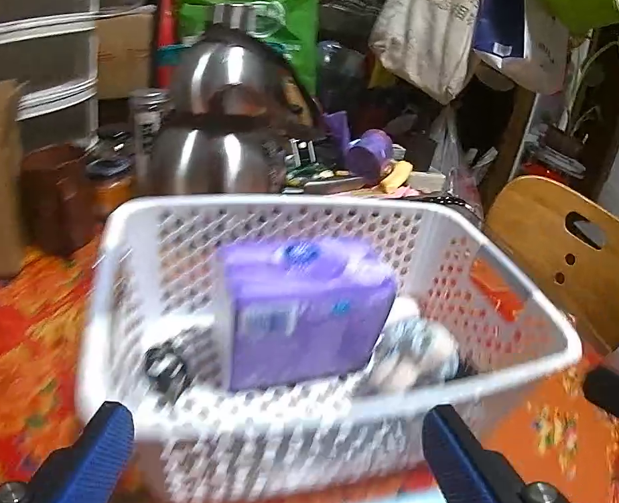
Q: Locate the purple soft pack and estimate the distance from the camera (centimeters).
A: (305, 317), 26.8 cm
Q: Find the real distance, not the image one, between the point at (614, 286) and the point at (485, 90).
A: 58.5 cm
Q: How far does the point at (215, 381) lie from the point of view of this shot?
A: 30.4 cm
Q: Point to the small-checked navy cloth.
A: I can't tell, because I don't see any small-checked navy cloth.
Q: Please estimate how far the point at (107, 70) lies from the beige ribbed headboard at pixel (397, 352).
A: The camera can't see the beige ribbed headboard from here.
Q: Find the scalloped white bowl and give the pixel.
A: I can't spot any scalloped white bowl.
Q: At which pixel can you see the white basket, and how far away, in centimeters?
A: (329, 340), 29.1 cm
